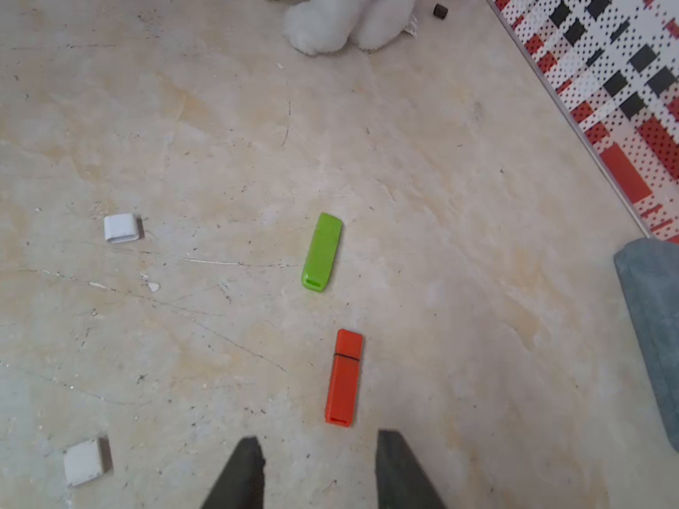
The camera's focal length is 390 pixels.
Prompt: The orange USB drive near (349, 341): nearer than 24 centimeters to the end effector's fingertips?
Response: Yes

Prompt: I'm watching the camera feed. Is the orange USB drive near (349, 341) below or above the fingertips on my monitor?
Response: Above

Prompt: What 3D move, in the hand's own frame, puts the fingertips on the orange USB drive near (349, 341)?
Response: 2.1 centimeters right, 8.3 centimeters down, 14.5 centimeters forward

